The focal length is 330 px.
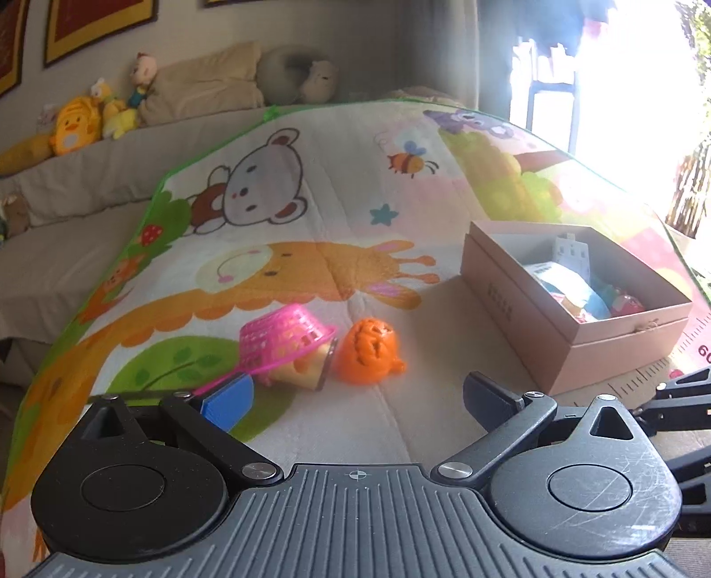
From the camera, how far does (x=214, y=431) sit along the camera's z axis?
7.5cm

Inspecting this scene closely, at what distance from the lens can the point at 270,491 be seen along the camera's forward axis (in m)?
0.05

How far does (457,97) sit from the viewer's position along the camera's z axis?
0.76 metres

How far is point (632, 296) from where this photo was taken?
0.30 metres

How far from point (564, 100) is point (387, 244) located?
9.412 ft

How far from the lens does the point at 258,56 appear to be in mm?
980

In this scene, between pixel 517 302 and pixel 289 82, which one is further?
pixel 289 82

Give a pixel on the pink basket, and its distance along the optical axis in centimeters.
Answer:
(285, 343), 20.6 centimeters

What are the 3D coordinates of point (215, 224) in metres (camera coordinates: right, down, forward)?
(-0.264, -0.130, 0.576)

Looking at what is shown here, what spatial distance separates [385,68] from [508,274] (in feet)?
4.03

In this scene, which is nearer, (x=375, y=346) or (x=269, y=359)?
(x=269, y=359)

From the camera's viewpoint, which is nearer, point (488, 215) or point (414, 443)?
point (414, 443)

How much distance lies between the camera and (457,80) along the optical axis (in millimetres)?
739

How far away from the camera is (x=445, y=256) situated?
16.83 inches

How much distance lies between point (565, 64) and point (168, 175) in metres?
2.53

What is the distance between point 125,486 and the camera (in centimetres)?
4.6

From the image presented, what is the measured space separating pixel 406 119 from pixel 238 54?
2.918 ft

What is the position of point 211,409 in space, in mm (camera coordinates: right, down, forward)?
(-48, 38, 98)
